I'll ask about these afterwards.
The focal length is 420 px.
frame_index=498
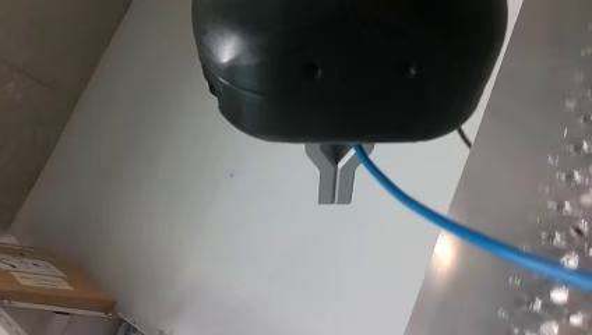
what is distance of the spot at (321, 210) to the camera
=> It's roughly 1.11 m from the lens.
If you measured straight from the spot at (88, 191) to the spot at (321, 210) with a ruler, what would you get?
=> Approximately 1.08 m.
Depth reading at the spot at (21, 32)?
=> I'd estimate 1.81 m.
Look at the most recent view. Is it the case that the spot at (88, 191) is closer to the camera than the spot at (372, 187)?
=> No.
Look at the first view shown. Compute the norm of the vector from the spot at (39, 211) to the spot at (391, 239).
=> roughly 1.59 m
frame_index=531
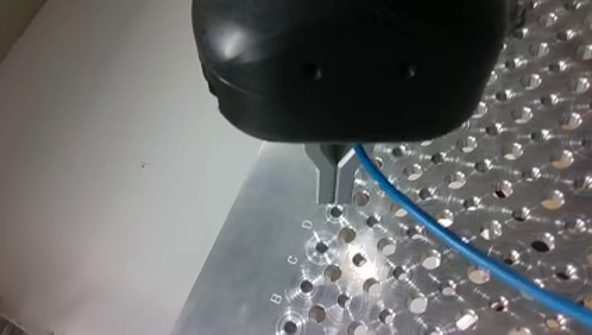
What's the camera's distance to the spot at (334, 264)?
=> It's roughly 0.20 m from the lens.
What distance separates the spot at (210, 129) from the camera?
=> Roughly 1.21 m from the viewpoint.
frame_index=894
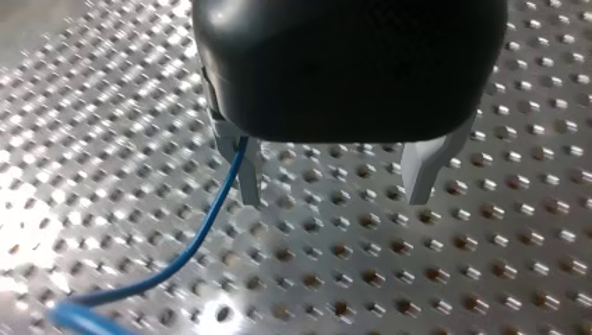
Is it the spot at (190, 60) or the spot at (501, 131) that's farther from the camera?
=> Looks like the spot at (190, 60).
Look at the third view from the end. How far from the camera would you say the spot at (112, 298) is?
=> Its depth is about 1.32 m.
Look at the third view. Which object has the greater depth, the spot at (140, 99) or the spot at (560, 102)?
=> The spot at (140, 99) lies farther out.
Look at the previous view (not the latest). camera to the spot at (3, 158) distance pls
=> Roughly 1.55 m from the viewpoint.
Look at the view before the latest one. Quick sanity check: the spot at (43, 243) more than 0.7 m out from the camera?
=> Yes.
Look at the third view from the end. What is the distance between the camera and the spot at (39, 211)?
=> Maybe 1.84 m.
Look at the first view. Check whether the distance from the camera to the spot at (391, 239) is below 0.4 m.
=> No.
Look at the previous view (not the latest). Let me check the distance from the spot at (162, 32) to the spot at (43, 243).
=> It comes to 0.81 m.
